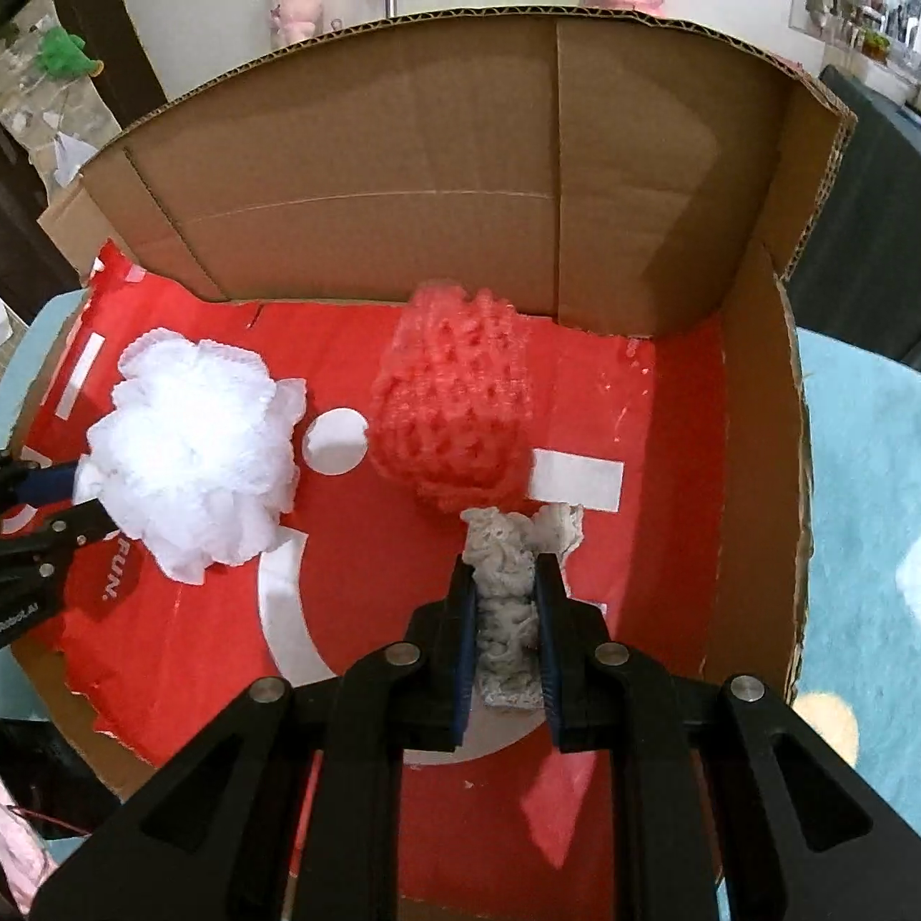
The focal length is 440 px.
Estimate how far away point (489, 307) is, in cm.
14.1
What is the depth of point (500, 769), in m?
0.127
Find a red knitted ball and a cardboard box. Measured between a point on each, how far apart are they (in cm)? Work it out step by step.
Red knitted ball: pixel (448, 421), depth ≈ 13.2 cm
Cardboard box: pixel (619, 172), depth ≈ 11.9 cm
Offset across the image ≈ 9.8 cm
Depth offset = 13.2 - 11.9 = 1.3 cm
Straight-line distance = √(offset across the image² + depth offset²) = √(9.8² + 1.3²) = 9.9 cm
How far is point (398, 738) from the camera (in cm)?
6.1
